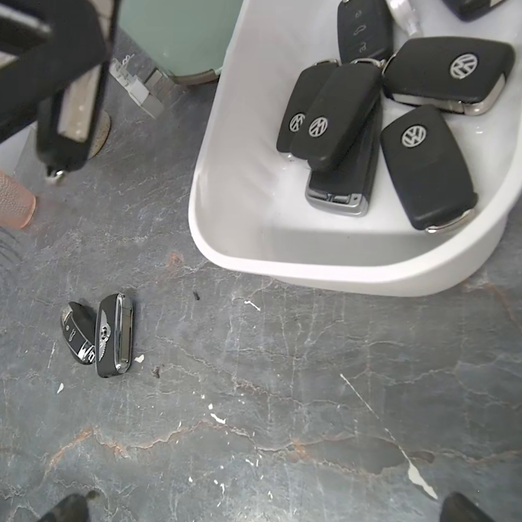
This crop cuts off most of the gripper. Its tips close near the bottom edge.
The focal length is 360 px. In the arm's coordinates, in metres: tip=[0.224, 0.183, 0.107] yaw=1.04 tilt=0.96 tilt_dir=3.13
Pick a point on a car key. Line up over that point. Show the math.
Car key: pixel (427, 169)
Going straight down, the gripper lands at: (387, 468)
Offset right in the image ≈ 0.039 m
Offset up in the image ≈ 0.134 m
Image right, in the arm's axes = (cos(yaw), sin(yaw)) = (cos(1.04), sin(1.04)) = (0.506, 0.862)
Image up, in the arm's axes = (-sin(yaw), cos(yaw)) = (-0.862, 0.506)
Move = offset right × image right + offset up × image up = 0.039 × (0.506, 0.862) + 0.134 × (-0.862, 0.506) = (-0.096, 0.101) m
Target = tip + move = (0.224, 0.183) + (-0.096, 0.101) = (0.128, 0.284) m
Length of the move = √((-0.096)² + 0.101²) = 0.139 m
Lined up to begin with (within 0.02 m)? 0.139 ≥ 0.02, so no
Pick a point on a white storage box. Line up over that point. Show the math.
White storage box: pixel (260, 231)
Going straight down, the gripper lands at: (387, 468)
Offset right in the image ≈ -0.068 m
Offset up in the image ≈ 0.133 m
Image right, in the arm's axes = (cos(yaw), sin(yaw)) = (cos(1.04), sin(1.04)) = (0.506, 0.862)
Image up, in the arm's axes = (-sin(yaw), cos(yaw)) = (-0.862, 0.506)
Move = offset right × image right + offset up × image up = -0.068 × (0.506, 0.862) + 0.133 × (-0.862, 0.506) = (-0.149, 0.009) m
Target = tip + move = (0.224, 0.183) + (-0.149, 0.009) = (0.075, 0.192) m
Length of the move = √((-0.149)² + 0.009²) = 0.149 m
Lined up to begin with (within 0.02 m)? 0.149 ≥ 0.02, so no
